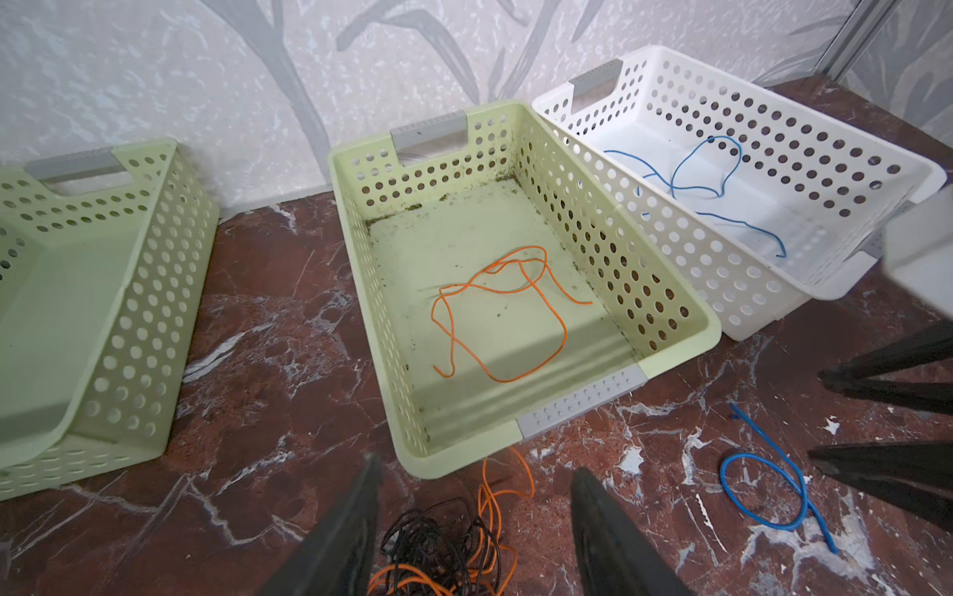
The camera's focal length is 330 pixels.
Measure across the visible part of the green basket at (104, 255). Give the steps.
Physical size ≈ 29.6 cm
Opposite edges: (109, 148), (109, 470)
Apparent size = 470 − 148 = 322 px
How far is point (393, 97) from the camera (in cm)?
40.1
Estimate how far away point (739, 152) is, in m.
0.386
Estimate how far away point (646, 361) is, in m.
0.198
